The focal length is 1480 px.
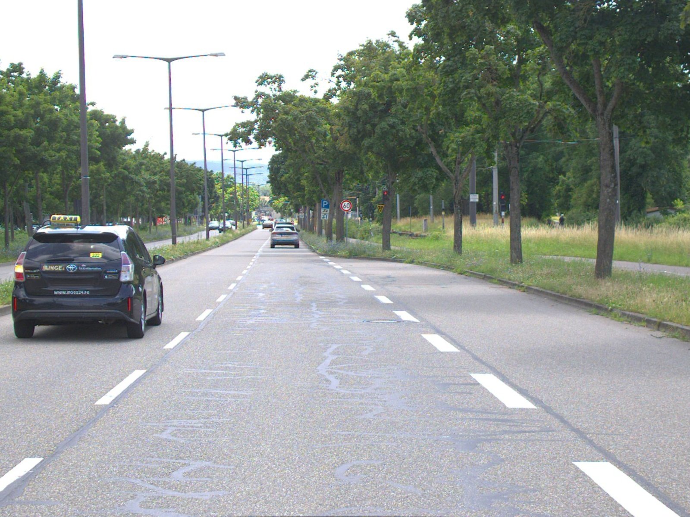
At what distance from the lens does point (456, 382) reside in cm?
1482

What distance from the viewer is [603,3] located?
3110 centimetres

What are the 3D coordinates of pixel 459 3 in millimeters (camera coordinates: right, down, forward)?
(2744, -6052, 35318)

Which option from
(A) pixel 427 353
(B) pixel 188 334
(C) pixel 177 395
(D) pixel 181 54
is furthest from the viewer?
(D) pixel 181 54

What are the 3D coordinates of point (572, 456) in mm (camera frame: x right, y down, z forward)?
(1554, 1352, 10152)

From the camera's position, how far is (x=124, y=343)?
19164 mm

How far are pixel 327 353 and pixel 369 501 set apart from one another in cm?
977

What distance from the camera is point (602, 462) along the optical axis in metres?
9.90

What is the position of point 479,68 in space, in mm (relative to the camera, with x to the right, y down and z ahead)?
(3946, -5559, 43453)

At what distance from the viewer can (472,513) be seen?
805cm

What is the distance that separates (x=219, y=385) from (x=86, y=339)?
20.1 ft

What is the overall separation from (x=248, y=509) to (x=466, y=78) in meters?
36.0

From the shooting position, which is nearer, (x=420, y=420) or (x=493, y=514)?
(x=493, y=514)

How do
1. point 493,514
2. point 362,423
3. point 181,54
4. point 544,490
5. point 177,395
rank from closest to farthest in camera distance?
1. point 493,514
2. point 544,490
3. point 362,423
4. point 177,395
5. point 181,54

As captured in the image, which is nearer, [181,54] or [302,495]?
[302,495]

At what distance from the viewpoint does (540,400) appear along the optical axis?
44.1 ft

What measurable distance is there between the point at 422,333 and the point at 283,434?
10.7m

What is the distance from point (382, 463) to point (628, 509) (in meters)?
2.07

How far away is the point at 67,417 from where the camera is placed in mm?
11893

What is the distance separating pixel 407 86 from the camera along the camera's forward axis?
188 feet

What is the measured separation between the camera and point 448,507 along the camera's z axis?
27.2ft

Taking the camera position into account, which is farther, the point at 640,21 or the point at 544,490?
the point at 640,21

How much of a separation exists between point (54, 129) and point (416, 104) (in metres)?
26.4
